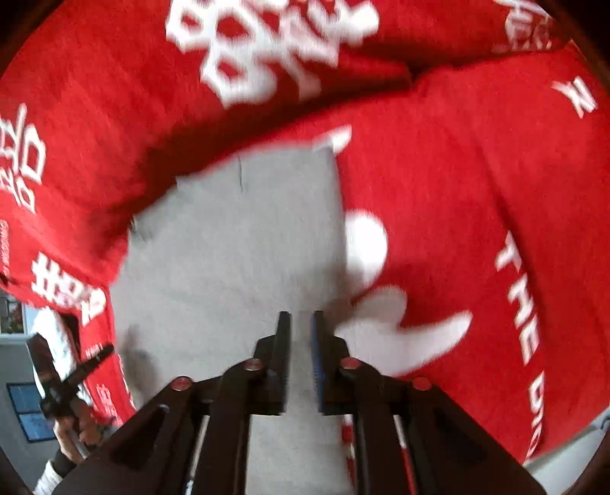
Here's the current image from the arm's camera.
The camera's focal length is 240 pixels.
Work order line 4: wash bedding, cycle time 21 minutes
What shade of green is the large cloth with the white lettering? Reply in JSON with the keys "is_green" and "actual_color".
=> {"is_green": false, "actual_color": "red"}
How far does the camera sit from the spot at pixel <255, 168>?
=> 24.2cm or so.
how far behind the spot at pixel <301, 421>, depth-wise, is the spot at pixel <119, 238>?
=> Just about 17.2cm.
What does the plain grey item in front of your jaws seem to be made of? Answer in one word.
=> Fabric
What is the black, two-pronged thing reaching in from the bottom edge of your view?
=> your gripper
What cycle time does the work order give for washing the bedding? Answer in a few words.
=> 21 minutes
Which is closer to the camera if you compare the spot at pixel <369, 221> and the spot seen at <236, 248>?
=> The spot at pixel <369, 221>, it seems.
